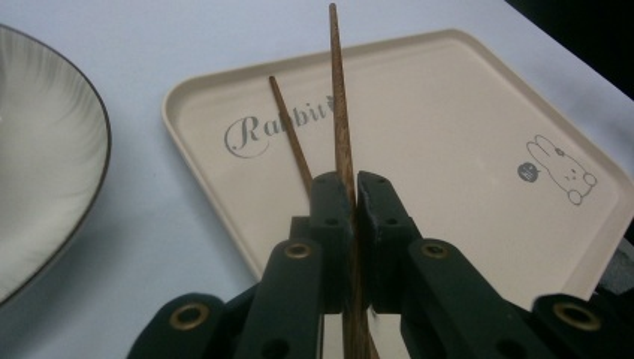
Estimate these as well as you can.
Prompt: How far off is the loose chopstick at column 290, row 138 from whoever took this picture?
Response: about 22.5 cm

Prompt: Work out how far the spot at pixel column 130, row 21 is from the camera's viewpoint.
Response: about 24.2 cm

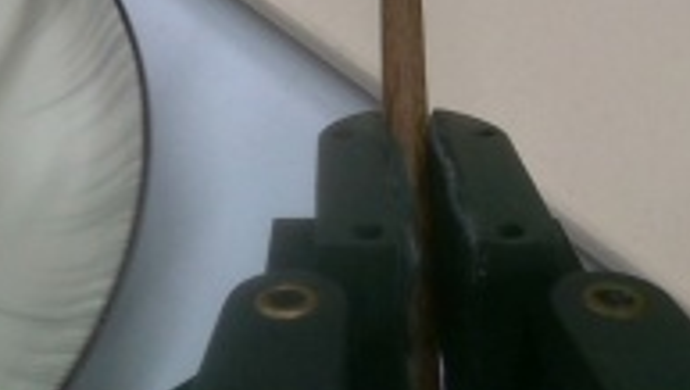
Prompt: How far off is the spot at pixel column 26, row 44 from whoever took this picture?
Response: about 17.5 cm

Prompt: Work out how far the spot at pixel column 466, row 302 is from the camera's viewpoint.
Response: about 7.9 cm

